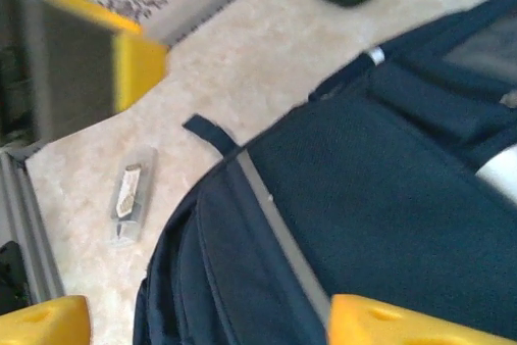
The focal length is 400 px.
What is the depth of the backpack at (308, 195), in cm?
27.2
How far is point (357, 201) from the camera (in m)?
0.246
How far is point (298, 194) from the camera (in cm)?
26.8
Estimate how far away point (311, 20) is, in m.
0.545
